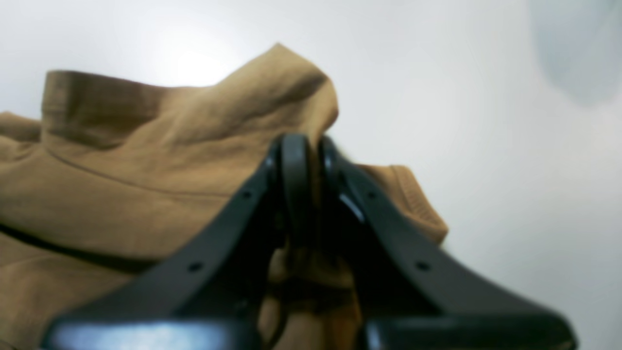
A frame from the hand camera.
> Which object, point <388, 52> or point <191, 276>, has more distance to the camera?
point <388, 52>
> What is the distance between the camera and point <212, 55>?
6.8 inches
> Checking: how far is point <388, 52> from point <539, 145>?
4.2 inches
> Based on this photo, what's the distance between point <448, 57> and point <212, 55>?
6.1 inches
